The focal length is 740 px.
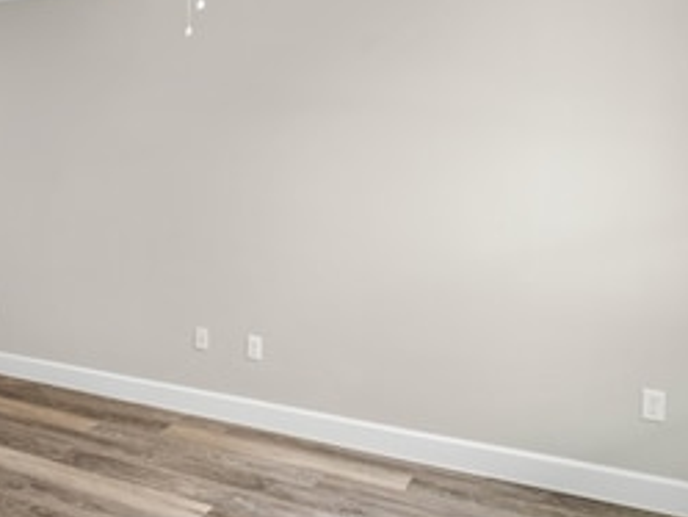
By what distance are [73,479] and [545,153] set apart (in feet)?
7.80

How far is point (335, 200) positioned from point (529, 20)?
1.11 m

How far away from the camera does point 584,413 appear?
132 inches

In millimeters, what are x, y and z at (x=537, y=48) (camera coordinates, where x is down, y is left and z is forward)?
(-876, -748, 3208)

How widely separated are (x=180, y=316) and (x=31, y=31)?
1.92 meters

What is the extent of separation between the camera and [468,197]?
3360 millimetres

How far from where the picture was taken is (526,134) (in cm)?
326

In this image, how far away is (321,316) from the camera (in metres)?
3.64

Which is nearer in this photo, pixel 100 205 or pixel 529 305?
pixel 529 305

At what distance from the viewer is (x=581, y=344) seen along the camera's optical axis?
10.8 ft

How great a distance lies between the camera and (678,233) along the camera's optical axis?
3.15 meters

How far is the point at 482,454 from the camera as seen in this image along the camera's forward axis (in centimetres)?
349

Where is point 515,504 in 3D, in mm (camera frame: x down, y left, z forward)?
(930, -604, 3275)

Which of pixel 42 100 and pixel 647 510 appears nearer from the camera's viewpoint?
pixel 647 510

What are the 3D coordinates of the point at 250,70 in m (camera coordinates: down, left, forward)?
(-0.94, 0.48, 3.59)

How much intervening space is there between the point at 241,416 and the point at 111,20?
2227mm

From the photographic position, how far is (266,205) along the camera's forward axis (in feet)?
12.0

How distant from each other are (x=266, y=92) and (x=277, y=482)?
1775mm

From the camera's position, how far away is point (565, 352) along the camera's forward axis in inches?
131

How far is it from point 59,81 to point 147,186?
34.2 inches

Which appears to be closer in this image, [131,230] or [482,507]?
[482,507]
